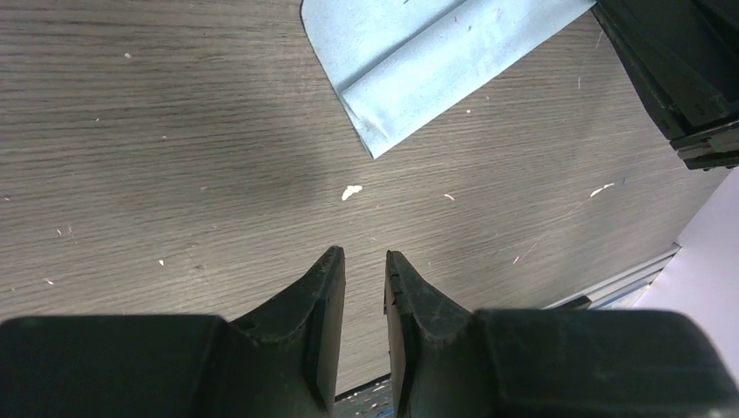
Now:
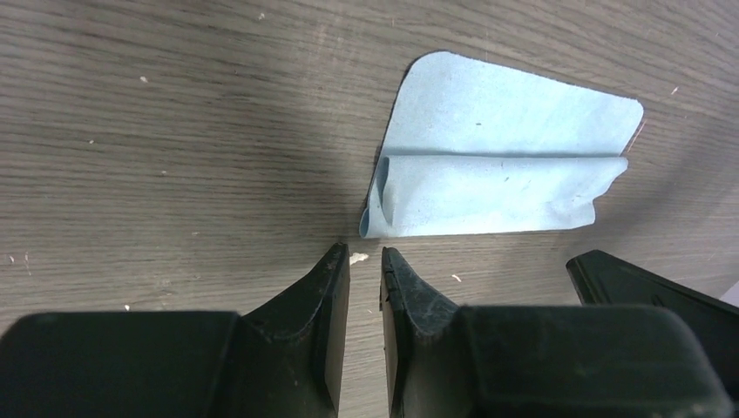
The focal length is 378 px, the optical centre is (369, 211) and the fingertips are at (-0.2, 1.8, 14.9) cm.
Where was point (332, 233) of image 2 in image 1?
[325, 170]
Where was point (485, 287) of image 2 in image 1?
[480, 202]
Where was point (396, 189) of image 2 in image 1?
[369, 113]
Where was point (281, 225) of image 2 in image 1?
[276, 169]
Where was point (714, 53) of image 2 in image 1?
out of view
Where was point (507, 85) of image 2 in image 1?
out of view
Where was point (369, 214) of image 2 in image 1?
[363, 139]
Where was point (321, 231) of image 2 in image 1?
[313, 170]
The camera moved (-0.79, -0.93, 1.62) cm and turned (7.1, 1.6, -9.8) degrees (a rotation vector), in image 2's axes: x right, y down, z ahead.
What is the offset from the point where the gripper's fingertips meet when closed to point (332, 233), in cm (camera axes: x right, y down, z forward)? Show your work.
Match in image 1: (325, 170)
Lens distortion: small
Without the rotation = (325, 170) rotated by (-7.1, -1.6, 9.8) degrees = (318, 209)
Parallax in y = 209 − 233 = -24 px
Pixels from centre = 209 − 211 = -2 px
Depth = (focal length × move down − pixels from centre × move ahead) ÷ parallax = (378 × (-0.93) − (-2) × 1.62) ÷ (-24) = (-351.54 − (-3.24)) ÷ (-24) = -348.3 ÷ (-24) = 14.5 cm
Right of the camera = (x − centre x) × depth ÷ focal length = (332 − 369) × 14.5 ÷ 378 = -1.4 cm
Down from the camera = (y − centre y) × depth ÷ focal length = (233 − 211) × 14.5 ÷ 378 = 0.8 cm
Offset = (right, down, depth) − fingertips = (-1.4, 0.8, 14.5) − (-0.2, 1.8, 14.9) = (-1.2, -1.0, -0.4) cm
Between the fingers? yes
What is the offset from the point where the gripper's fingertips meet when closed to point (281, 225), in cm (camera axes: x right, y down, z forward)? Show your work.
Match in image 1: (276, 169)
Lens distortion: small
Without the rotation = (276, 169) rotated by (-7.1, -1.6, 9.8) degrees = (270, 200)
Parallax in y = 200 − 225 = -25 px
Pixels from centre = 200 − 211 = -11 px
Depth = (focal length × move down − pixels from centre × move ahead) ÷ parallax = (378 × (-0.93) − (-11) × 1.62) ÷ (-25) = (-351.54 − (-17.82)) ÷ (-25) = -333.72 ÷ (-25) = 13.3 cm
Right of the camera = (x − centre x) × depth ÷ focal length = (281 − 369) × 13.3 ÷ 378 = -3.1 cm
Down from the camera = (y − centre y) × depth ÷ focal length = (225 − 211) × 13.3 ÷ 378 = 0.5 cm
Offset = (right, down, depth) − fingertips = (-3.1, 0.5, 13.3) − (-0.2, 1.8, 14.9) = (-2.9, -1.3, -1.6) cm
Between the fingers? no
